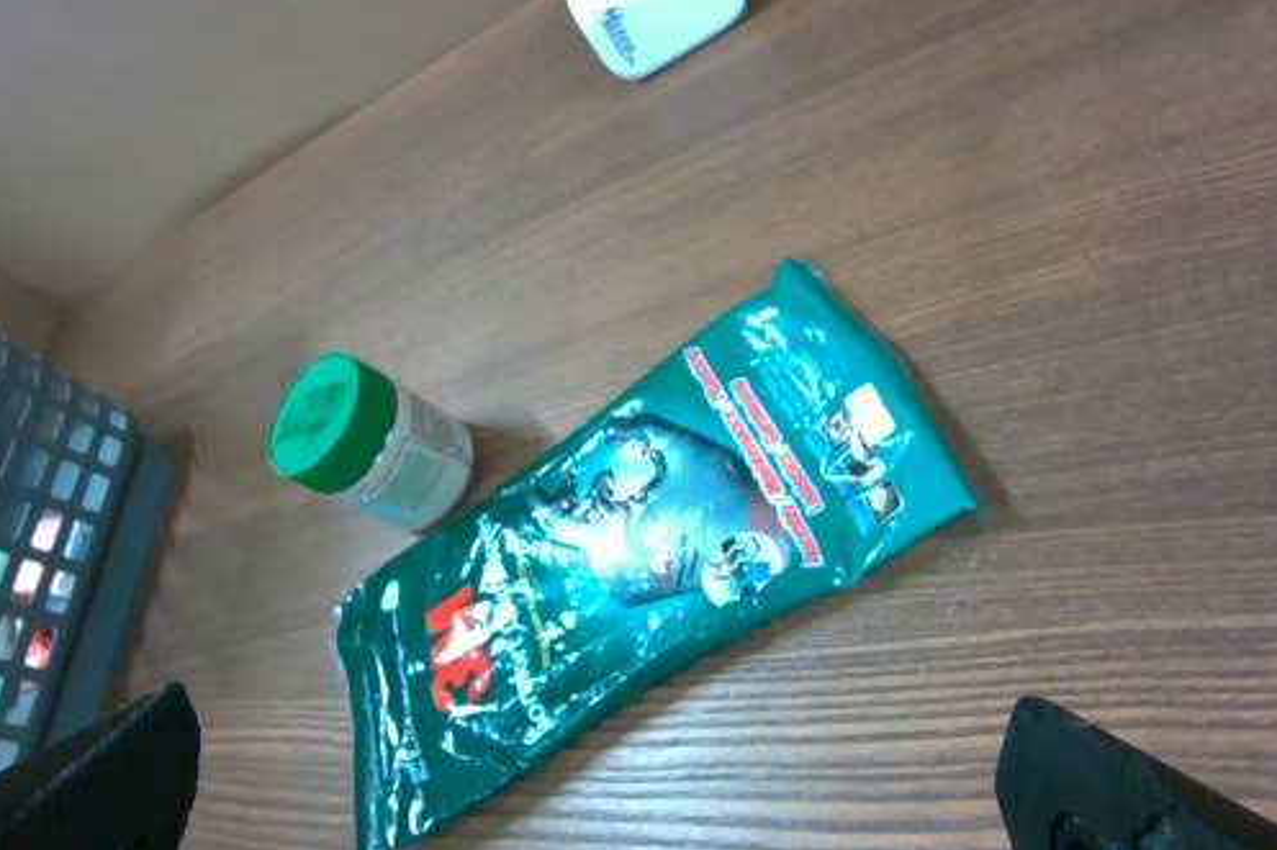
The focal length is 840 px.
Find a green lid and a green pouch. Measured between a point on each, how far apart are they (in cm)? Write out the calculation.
Green lid: pixel (335, 419), depth ~ 38.1 cm
Green pouch: pixel (756, 476), depth ~ 32.1 cm
Offset across the image ~ 18.3 cm
Depth offset = 38.1 - 32.1 = 6.0 cm
Distance = sqrt(offset across the image**2 + depth offset**2) = sqrt(18.3**2 + 6.0**2) = 19.3 cm
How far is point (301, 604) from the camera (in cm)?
47.7
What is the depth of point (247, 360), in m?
0.649
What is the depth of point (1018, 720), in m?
0.092
